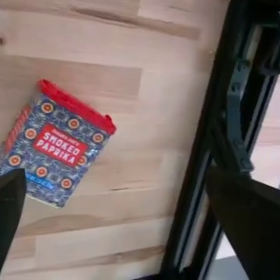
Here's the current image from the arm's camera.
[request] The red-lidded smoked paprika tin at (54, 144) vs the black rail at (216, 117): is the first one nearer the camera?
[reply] Yes.
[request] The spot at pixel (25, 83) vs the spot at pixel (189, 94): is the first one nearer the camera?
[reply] Yes.
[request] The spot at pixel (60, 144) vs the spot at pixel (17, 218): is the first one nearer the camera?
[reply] No.
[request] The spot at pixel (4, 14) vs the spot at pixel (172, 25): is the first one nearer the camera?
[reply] Yes.
